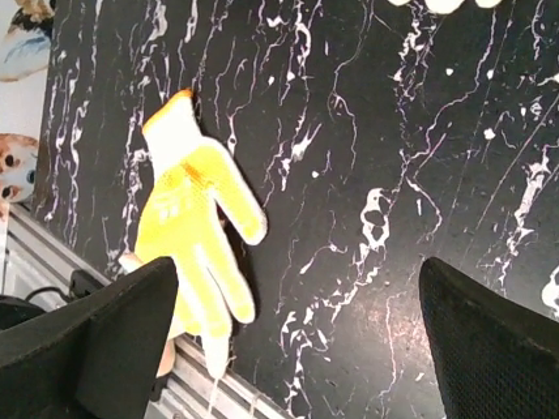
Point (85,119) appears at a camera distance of 63cm.
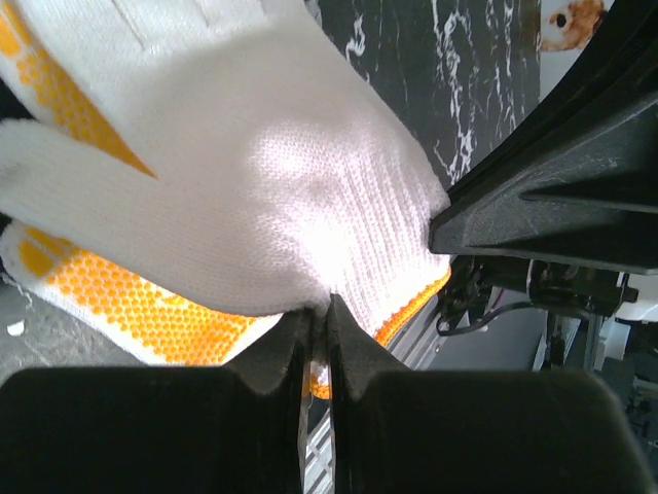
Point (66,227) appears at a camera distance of 12cm.
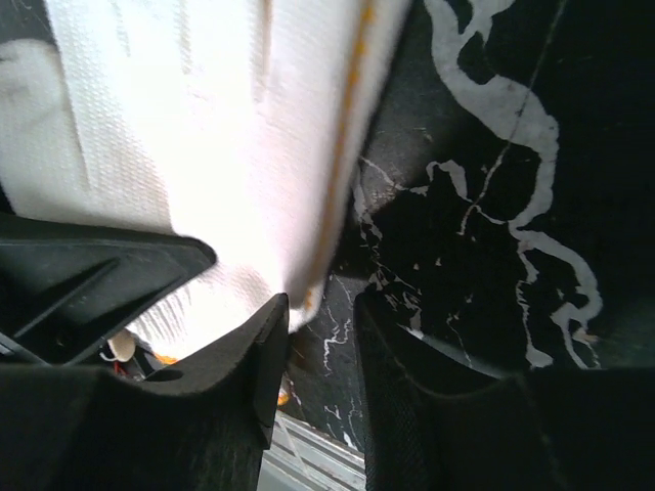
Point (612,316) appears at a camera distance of 10cm.
